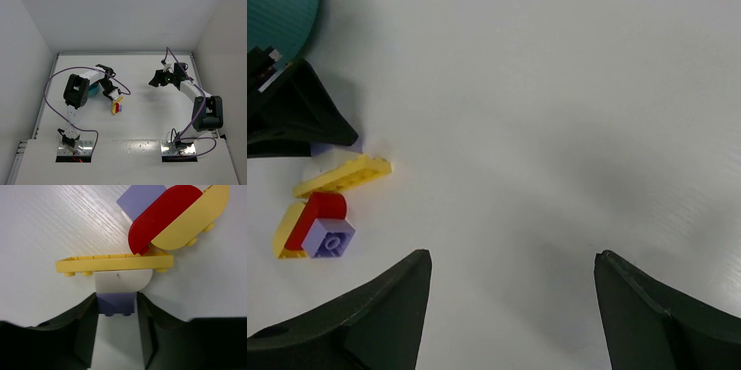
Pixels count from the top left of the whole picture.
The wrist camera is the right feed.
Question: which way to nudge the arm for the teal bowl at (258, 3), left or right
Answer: Left.

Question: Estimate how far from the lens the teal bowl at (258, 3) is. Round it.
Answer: ~0.34 m.

